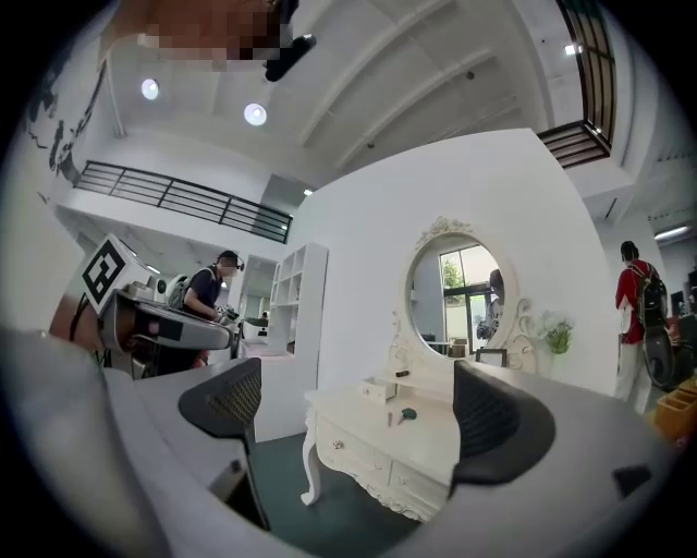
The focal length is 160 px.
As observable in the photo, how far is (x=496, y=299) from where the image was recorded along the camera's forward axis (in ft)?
1.79

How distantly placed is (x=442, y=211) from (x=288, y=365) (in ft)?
5.42

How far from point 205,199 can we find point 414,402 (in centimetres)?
492.9

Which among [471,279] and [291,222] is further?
[291,222]

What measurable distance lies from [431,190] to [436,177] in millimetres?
109

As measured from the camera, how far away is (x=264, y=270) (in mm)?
3720

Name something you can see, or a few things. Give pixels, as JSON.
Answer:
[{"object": "vanity", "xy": [382, 441]}]

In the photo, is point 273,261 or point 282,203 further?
point 282,203

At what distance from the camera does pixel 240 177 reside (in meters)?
3.49

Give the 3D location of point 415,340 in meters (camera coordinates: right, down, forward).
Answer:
(0.318, 0.292, 0.750)

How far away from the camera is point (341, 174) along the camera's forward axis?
5.15 metres

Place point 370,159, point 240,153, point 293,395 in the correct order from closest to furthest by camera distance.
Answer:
point 293,395 < point 240,153 < point 370,159

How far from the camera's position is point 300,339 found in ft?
4.76

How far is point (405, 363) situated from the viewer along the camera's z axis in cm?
76.4

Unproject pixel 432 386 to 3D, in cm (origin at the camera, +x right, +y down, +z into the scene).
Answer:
(32.8, 42.1, 55.1)

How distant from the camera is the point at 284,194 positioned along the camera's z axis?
4.28 metres

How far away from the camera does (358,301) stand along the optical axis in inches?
48.95

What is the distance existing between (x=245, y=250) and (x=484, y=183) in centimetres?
398.9
